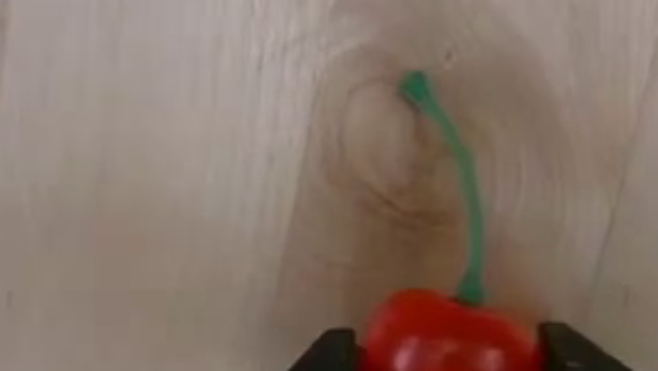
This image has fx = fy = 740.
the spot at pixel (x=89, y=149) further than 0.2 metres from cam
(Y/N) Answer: N
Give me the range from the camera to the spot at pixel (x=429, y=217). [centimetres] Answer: About 10.4 centimetres
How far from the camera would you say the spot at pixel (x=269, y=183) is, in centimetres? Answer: About 10.6 centimetres
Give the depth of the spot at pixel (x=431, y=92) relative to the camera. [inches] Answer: About 4.0 inches
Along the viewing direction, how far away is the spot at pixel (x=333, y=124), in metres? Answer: About 0.104 metres
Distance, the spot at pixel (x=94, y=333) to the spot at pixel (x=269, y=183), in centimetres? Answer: About 3.5 centimetres
